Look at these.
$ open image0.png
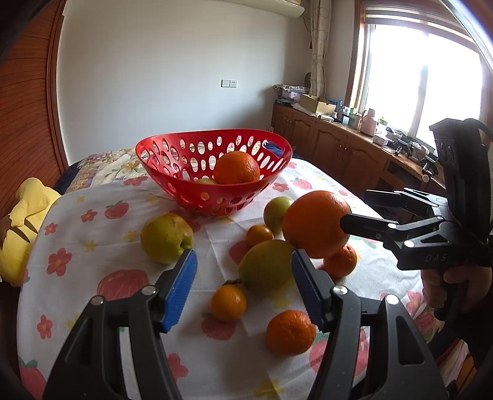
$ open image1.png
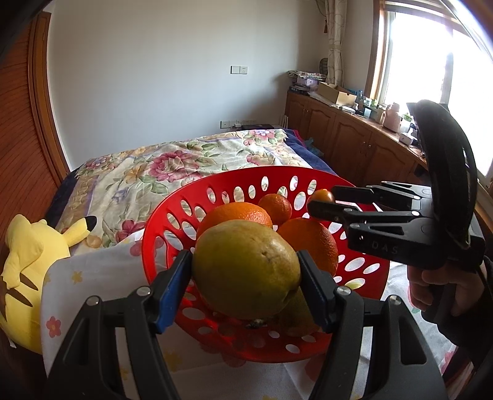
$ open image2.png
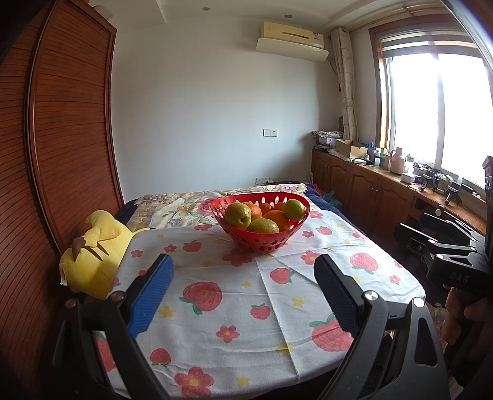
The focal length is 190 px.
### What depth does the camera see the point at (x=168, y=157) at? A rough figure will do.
Estimated at 205 centimetres.

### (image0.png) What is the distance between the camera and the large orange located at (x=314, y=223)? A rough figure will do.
It's about 18 centimetres away.

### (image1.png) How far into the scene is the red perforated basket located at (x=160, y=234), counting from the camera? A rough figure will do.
Somewhere near 16 centimetres.

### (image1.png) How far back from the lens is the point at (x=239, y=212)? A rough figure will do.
Around 19 centimetres.

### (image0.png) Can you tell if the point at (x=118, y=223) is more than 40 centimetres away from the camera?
no

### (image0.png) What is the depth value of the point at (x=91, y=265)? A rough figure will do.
It's 18 centimetres away.

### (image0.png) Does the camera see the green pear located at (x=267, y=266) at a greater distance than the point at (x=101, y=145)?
no

